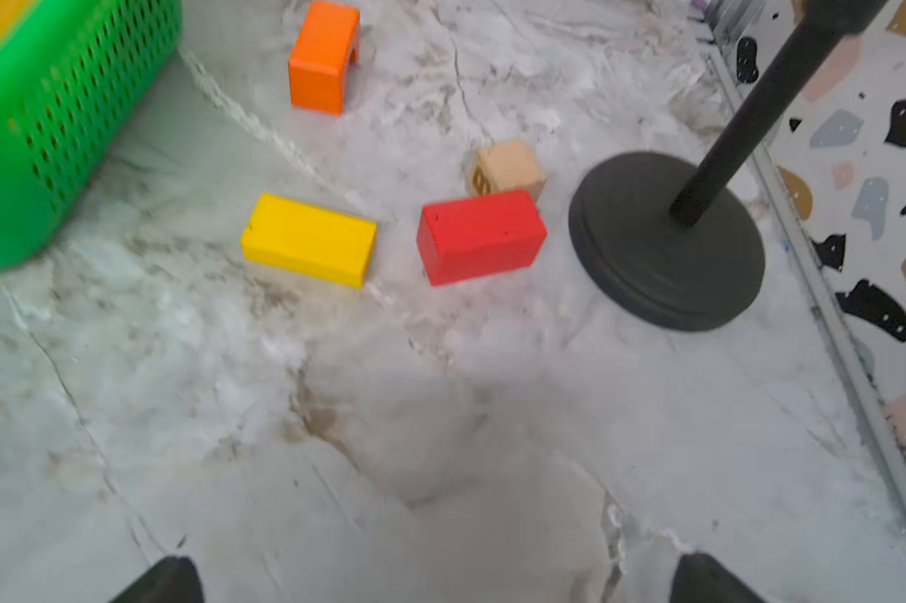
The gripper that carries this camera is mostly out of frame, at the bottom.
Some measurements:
- the tan block near x=506, y=167 lateral side vs the fingertips: Right.
- tool-frame move to the red block near x=481, y=235: Right by 0.02 m; up by 0.01 m; forward by 0.16 m.
- the yellow block near x=303, y=238 along-axis offset from the fingertips: 0.16 m.
- in-plane offset from the tool axis to the yellow block near x=303, y=238: Left by 0.07 m; up by 0.00 m.
- remaining stroke from the gripper tips to the tan block near x=506, y=167: 0.20 m.
- wrist cam up-down from the gripper's centerline to the tan block near x=506, y=167: Up by 0.03 m.
